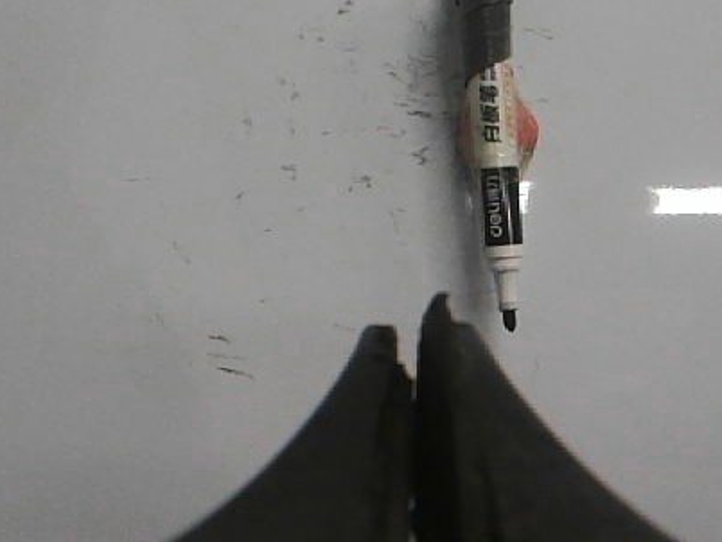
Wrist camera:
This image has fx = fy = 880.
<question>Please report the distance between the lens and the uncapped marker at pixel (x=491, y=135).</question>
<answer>Roughly 306 millimeters</answer>
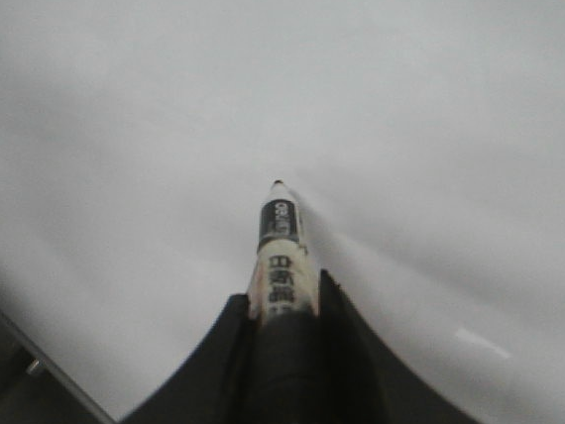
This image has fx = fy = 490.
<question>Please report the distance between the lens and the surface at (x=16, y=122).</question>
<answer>Roughly 351 millimeters</answer>
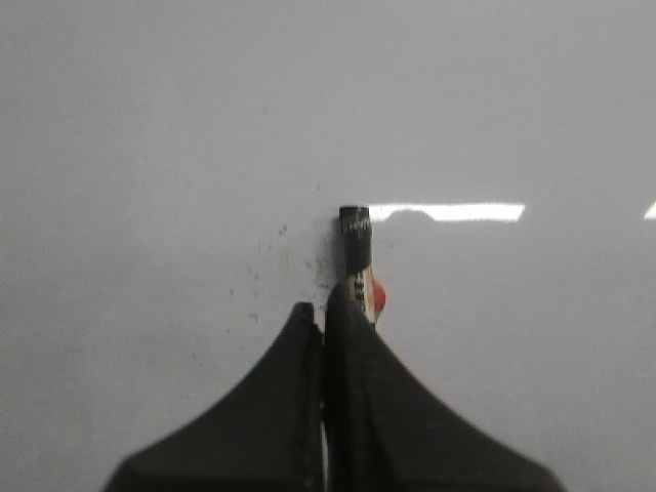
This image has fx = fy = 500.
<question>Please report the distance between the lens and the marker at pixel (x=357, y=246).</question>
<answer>Roughly 335 millimeters</answer>
